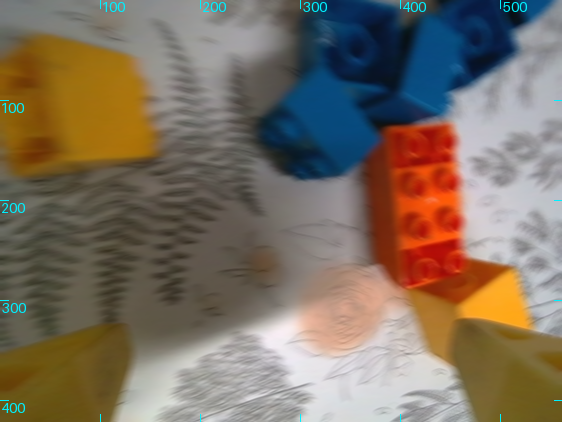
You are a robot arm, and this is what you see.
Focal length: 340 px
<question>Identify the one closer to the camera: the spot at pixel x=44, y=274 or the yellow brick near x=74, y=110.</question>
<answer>the yellow brick near x=74, y=110</answer>
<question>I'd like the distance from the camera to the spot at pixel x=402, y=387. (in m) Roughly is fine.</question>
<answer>0.16 metres</answer>
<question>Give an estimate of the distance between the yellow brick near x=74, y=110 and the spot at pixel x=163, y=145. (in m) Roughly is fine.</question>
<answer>0.04 metres</answer>
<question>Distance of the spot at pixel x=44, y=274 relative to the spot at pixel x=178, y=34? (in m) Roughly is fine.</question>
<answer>0.09 metres</answer>
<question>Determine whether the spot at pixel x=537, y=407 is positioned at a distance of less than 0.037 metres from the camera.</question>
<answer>nope</answer>
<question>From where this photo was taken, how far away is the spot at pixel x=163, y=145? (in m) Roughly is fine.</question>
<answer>0.12 metres</answer>
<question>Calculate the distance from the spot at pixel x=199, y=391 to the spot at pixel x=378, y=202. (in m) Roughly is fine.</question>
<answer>0.10 metres</answer>
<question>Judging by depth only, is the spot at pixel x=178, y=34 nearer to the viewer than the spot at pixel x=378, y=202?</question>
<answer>yep</answer>
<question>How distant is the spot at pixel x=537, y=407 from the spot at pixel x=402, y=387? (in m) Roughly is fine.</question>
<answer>0.11 metres</answer>
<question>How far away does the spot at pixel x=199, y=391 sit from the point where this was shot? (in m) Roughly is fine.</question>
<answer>0.13 metres</answer>
